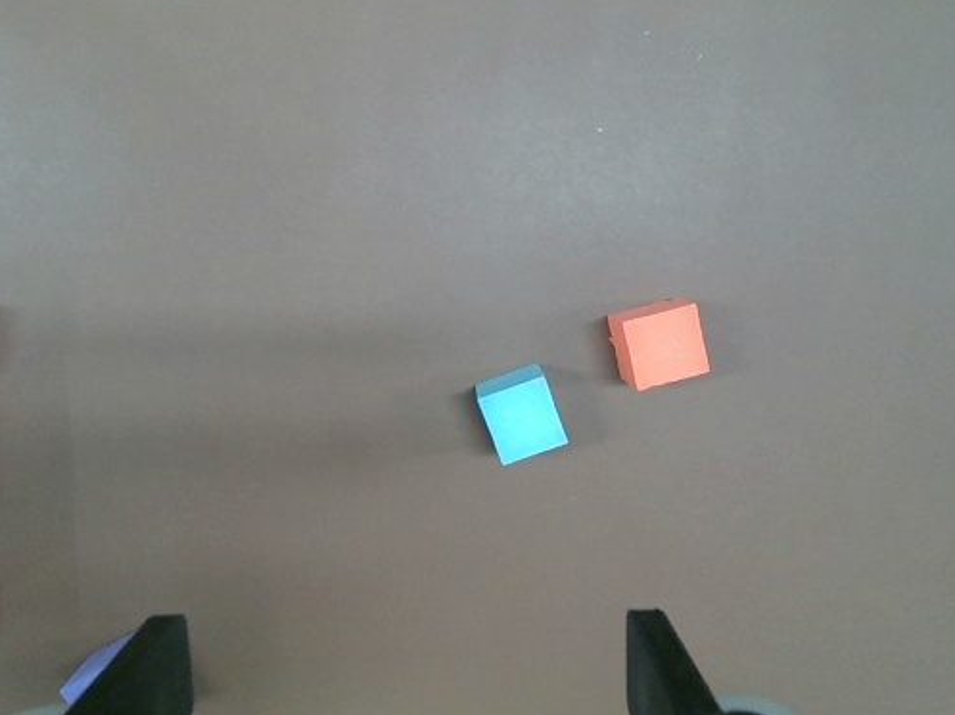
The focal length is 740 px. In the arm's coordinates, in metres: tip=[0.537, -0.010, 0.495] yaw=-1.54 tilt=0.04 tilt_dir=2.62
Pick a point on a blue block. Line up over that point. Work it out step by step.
Blue block: at (516, 401)
Going straight down, the gripper lands at: (453, 334)
Offset right in the image ≈ 0.053 m
Offset up in the image ≈ -0.048 m
Image right, in the arm's axes = (cos(yaw), sin(yaw)) = (cos(-1.54), sin(-1.54)) = (0.031, -1.000)
Image up, in the arm's axes = (-sin(yaw), cos(yaw)) = (1.000, 0.031)
Move = offset right × image right + offset up × image up = 0.053 × (0.031, -1.000) + (-0.048) × (1.000, 0.031) = (-0.046, -0.054) m
New position = tip + move = (0.537, -0.010) + (-0.046, -0.054) = (0.491, -0.064) m
Distance to move = √((-0.046)² + (-0.054)²) = 0.071 m
Lined up already (within 0.02 m)? 0.071 ≥ 0.02, so no
